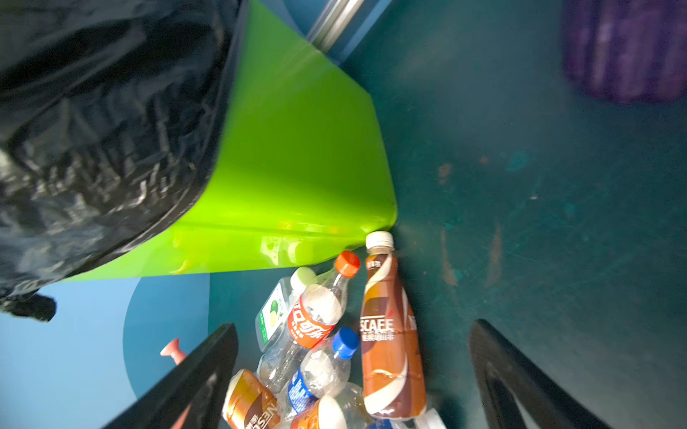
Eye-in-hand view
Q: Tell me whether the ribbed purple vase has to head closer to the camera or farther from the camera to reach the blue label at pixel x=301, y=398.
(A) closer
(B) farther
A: B
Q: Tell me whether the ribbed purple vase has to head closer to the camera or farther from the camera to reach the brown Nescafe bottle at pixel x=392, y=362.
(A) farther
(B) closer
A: A
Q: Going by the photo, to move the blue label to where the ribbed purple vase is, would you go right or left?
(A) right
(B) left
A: A
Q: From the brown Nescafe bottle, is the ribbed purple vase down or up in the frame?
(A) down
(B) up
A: B
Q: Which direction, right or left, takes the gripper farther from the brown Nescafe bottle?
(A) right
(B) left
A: B
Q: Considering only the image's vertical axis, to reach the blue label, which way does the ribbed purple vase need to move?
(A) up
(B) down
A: B
